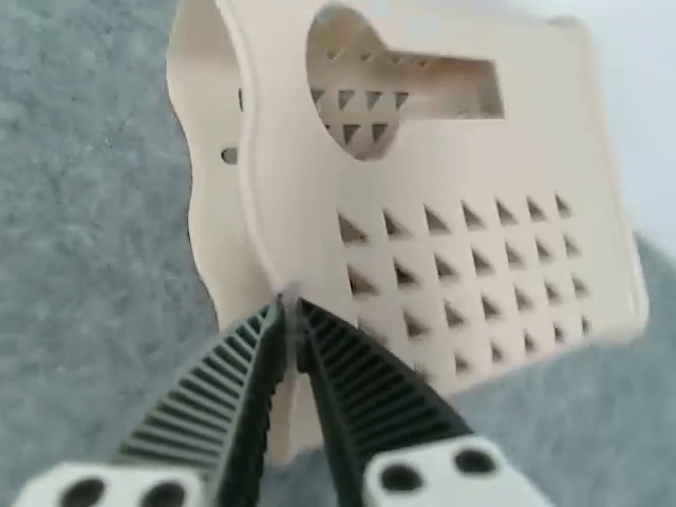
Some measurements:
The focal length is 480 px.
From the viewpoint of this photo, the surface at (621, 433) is 23.5 centimeters away.
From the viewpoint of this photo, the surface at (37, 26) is 17.3 centimeters away.
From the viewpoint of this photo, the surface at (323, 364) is 10.4 centimeters away.
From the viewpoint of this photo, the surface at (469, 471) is 7.7 centimeters away.
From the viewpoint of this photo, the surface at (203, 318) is 18.7 centimeters away.
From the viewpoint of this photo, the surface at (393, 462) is 7.5 centimeters away.
